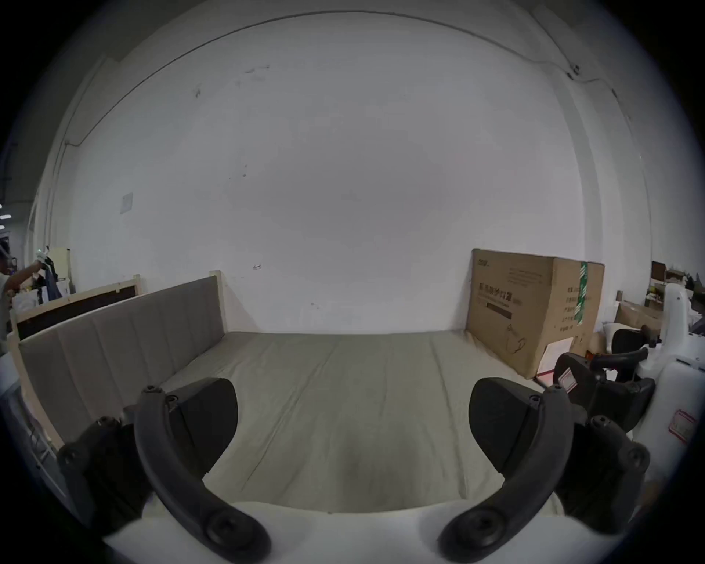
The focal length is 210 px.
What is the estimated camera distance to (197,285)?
0.87 m

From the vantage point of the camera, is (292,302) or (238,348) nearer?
(238,348)

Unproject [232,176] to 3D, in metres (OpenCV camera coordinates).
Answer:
(-0.713, -0.632, 1.006)

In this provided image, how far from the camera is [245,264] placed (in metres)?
1.10

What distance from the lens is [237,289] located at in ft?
3.69

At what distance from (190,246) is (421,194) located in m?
1.44

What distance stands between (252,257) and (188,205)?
2.025 feet

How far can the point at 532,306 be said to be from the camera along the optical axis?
0.63 m

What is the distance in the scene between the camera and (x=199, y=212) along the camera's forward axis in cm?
103.5

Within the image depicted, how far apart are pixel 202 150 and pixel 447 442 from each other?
1.88 m

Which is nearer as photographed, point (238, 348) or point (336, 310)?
point (238, 348)

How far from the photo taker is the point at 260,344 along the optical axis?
3.287 ft

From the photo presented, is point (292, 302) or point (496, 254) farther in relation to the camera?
point (292, 302)

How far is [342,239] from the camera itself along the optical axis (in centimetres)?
108.4

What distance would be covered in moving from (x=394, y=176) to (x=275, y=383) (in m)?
1.13

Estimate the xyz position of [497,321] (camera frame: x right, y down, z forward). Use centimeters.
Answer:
(71.7, 19.1, 86.8)

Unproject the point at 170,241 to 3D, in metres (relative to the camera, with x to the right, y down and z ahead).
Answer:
(-1.252, -0.286, 1.056)

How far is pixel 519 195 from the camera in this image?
40.16 inches

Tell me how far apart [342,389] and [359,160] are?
42.87 inches

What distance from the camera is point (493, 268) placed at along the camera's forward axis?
92.3 centimetres

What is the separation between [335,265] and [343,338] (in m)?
0.40
